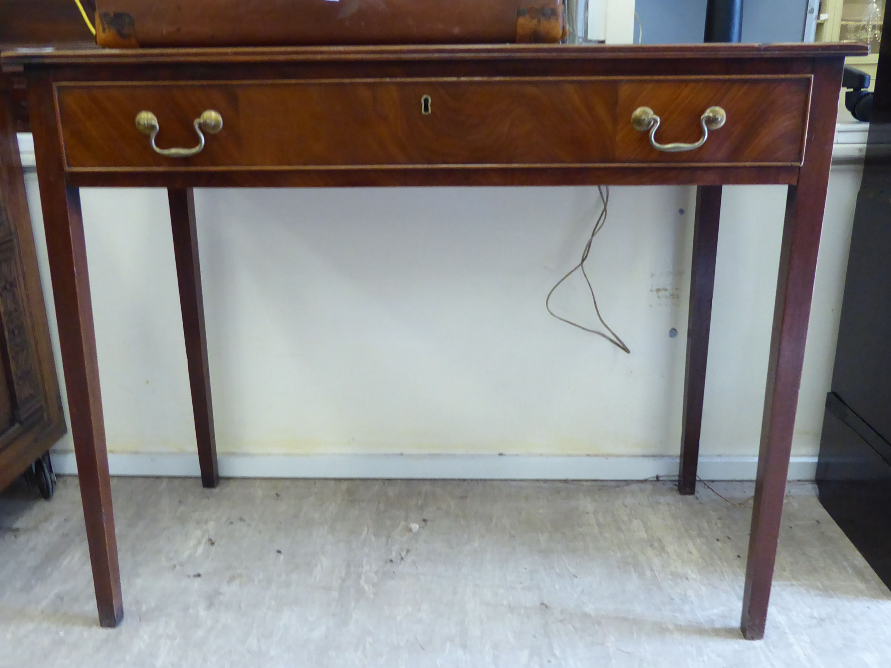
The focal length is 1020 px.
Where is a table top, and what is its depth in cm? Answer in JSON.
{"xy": [411, 54], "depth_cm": 113.2}
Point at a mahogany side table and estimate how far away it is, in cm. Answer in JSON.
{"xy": [436, 145], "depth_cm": 117.4}
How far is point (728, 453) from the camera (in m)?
1.731
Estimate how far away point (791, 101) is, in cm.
114.6
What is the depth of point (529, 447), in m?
1.743
